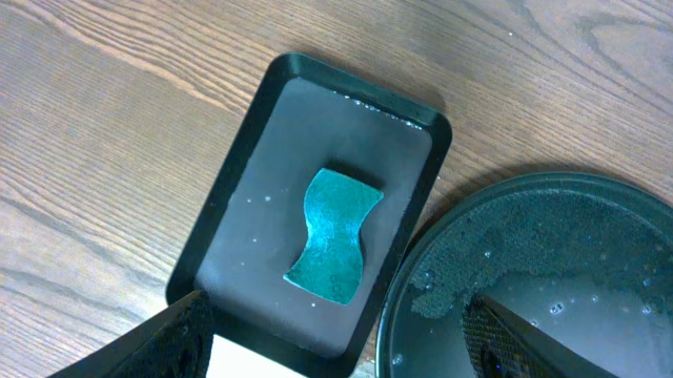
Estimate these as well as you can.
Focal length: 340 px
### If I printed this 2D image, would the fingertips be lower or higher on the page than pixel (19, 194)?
Lower.

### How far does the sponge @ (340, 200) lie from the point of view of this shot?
32.5 cm.

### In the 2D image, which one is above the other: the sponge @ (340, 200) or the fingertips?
The sponge @ (340, 200).

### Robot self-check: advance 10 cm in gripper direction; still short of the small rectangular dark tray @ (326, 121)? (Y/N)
Y.

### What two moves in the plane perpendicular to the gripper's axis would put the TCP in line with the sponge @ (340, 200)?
Right by 0.2 cm; down by 8.0 cm.

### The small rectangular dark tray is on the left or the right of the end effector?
Left.

